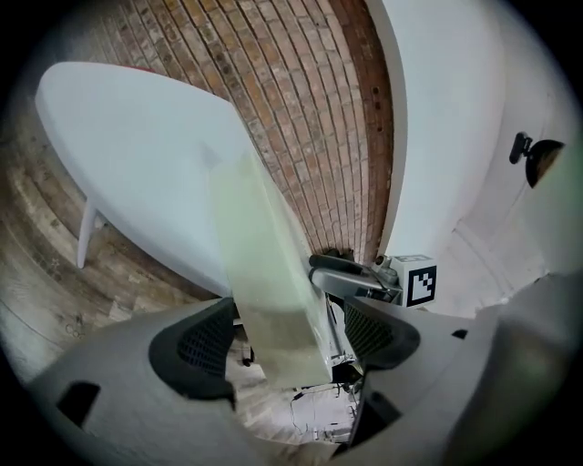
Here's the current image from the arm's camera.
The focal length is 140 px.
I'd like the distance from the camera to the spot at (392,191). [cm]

74.1

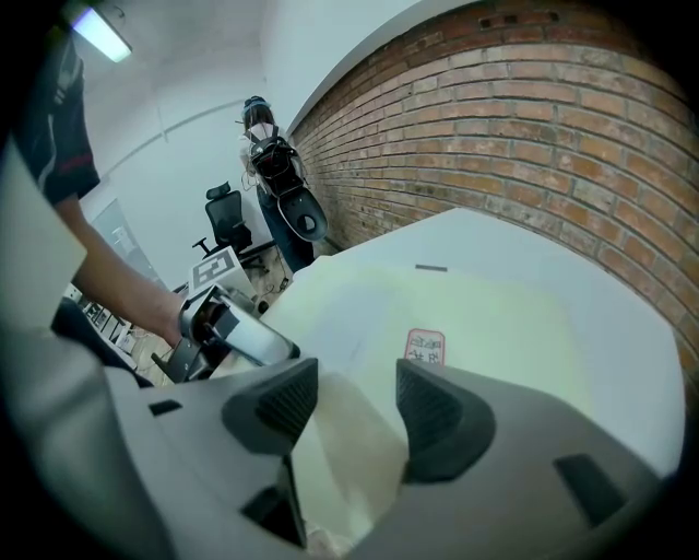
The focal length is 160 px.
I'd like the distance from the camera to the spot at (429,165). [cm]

54.0

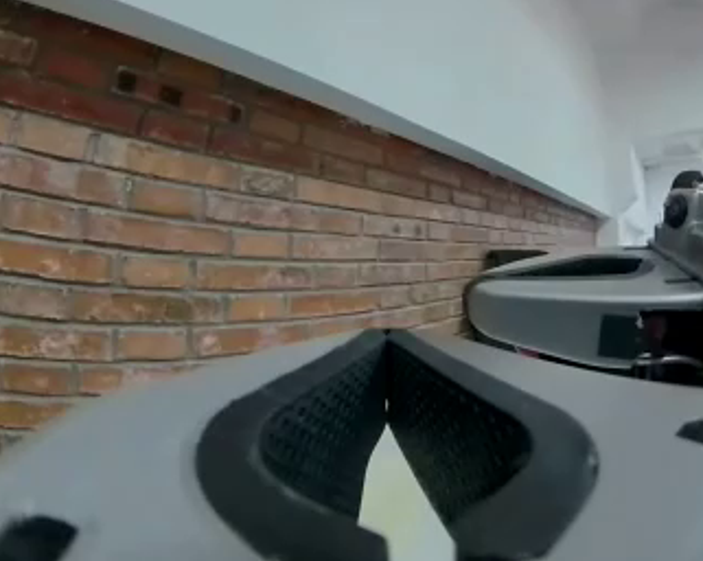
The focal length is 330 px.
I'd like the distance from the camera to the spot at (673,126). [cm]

180.3

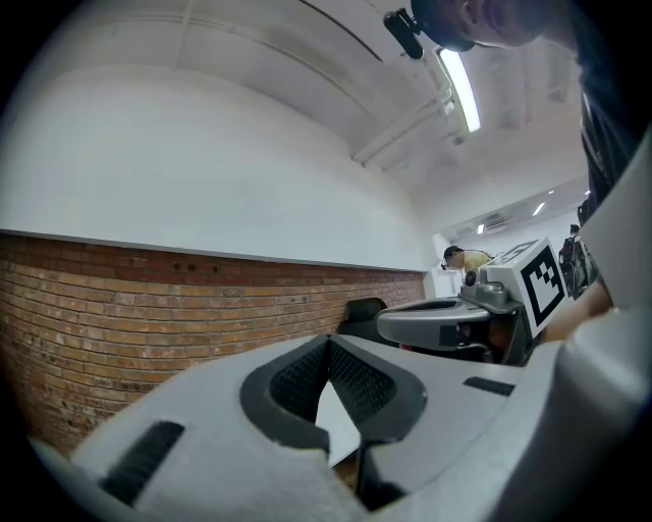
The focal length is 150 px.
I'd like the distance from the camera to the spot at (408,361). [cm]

6.3

